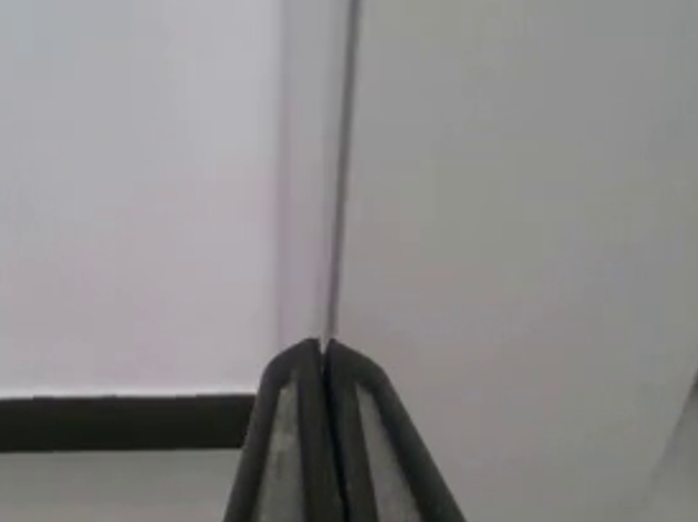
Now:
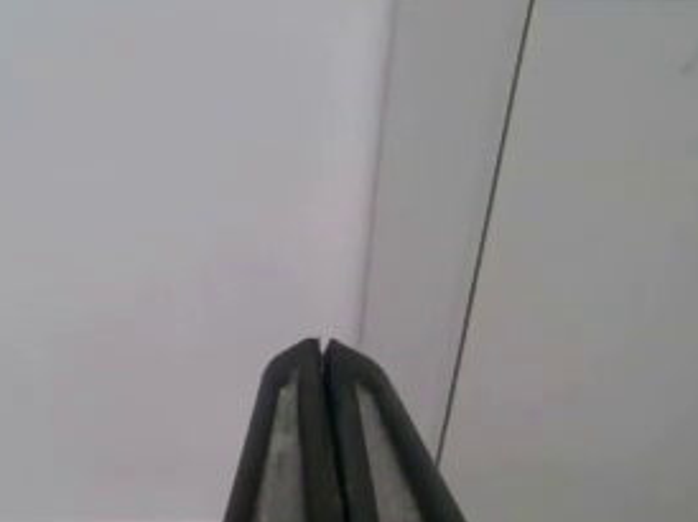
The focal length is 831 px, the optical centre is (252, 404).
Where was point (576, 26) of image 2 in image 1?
out of view
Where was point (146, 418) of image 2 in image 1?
[34, 244]
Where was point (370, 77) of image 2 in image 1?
out of view
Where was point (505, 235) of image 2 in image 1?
out of view
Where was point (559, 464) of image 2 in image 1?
[486, 153]
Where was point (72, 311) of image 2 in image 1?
out of view
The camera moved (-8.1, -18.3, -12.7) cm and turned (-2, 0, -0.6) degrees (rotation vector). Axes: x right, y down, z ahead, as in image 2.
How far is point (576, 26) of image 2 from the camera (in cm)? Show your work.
In image 1: out of view, so can't triangulate
Depth by eye ≈ 36.7 cm
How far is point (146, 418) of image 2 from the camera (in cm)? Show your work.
In image 1: (34, 244)
Lens distortion: small
Without the rotation = (34, 244) rotated by (2, 0, 0.6) degrees = (34, 211)
Parallax in y = 211 − 418 = -207 px
Pixels from centre = 211 − 404 = -193 px
Depth = (focal length × move down − pixels from centre × move ahead) ÷ parallax = (831 × (-18.3) − (-193) × (-12.7)) ÷ (-207) = (-15207.3 − 2451.1) ÷ (-207) = -17658.4 ÷ (-207) = 85.3 cm
